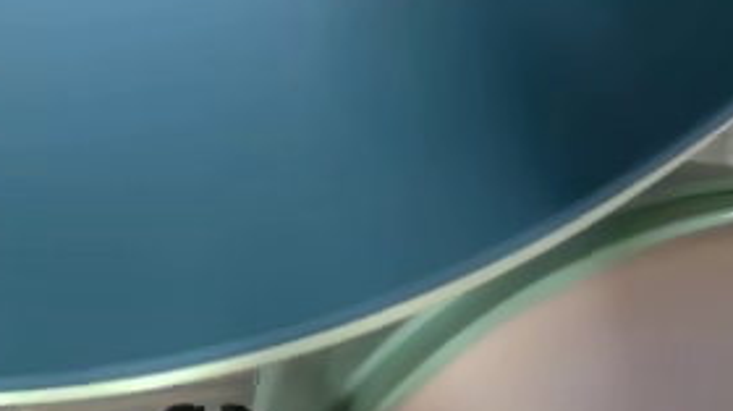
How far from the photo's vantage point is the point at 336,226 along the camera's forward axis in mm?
93

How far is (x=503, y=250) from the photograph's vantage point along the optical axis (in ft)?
0.29

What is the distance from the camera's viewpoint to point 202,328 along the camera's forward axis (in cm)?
8.5

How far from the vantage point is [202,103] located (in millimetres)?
103

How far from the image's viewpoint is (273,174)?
0.320 ft

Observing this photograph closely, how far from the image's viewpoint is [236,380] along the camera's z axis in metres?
0.16

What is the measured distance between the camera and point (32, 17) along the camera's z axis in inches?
4.16

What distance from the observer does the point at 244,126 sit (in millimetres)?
102
